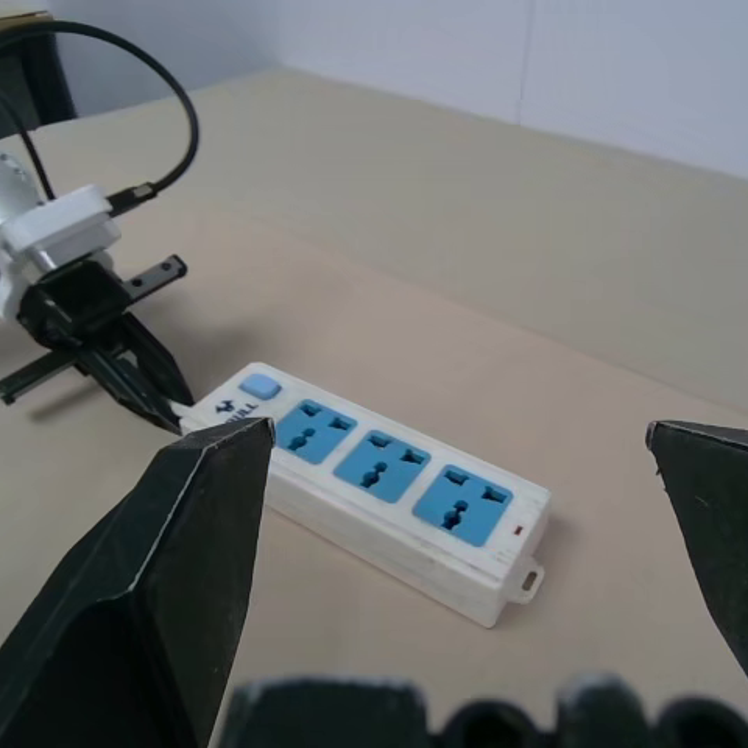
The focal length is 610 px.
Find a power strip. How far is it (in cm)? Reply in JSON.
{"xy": [449, 522], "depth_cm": 26.0}
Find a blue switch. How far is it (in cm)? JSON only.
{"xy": [259, 385], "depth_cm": 31.6}
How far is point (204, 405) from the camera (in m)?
0.31
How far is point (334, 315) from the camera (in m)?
0.43
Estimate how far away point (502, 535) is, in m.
0.25
